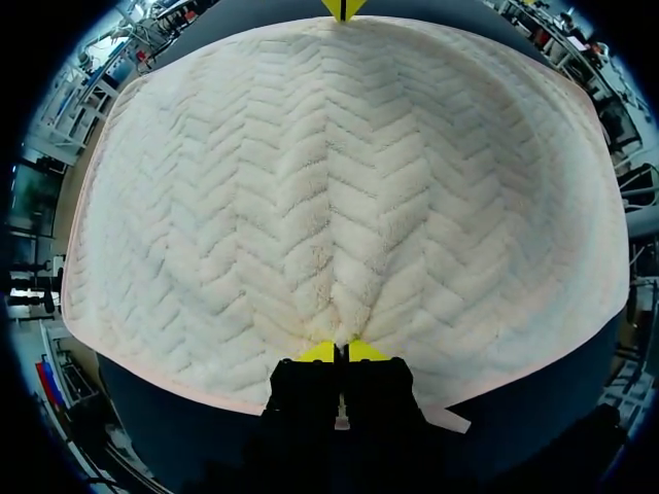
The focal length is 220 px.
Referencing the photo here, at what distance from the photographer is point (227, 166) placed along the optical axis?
0.104 m

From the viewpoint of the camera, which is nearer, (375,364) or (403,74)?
(375,364)

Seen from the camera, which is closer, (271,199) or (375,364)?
(375,364)

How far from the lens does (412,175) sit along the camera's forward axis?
9.9 centimetres

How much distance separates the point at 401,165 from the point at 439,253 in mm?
48

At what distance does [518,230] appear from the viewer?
0.094m

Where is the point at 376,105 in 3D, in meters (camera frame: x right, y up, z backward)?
(0.022, 0.086, -0.103)

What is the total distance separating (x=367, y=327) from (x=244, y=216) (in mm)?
80

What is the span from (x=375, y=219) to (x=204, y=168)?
103 millimetres

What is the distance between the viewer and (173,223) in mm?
103

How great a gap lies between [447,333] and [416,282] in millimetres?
31

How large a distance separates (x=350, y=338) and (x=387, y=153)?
9.2 cm

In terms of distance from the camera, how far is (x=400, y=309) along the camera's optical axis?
0.310 feet

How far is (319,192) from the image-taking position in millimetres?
100

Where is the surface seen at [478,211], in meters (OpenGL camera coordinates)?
(0.074, 0.023, -0.096)

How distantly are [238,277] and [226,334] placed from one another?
0.031 metres

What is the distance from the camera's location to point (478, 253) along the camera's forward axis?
95 mm

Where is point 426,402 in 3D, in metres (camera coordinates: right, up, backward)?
(0.049, -0.082, -0.093)

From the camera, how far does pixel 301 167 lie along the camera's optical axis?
10.2cm

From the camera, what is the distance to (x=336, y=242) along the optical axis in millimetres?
98
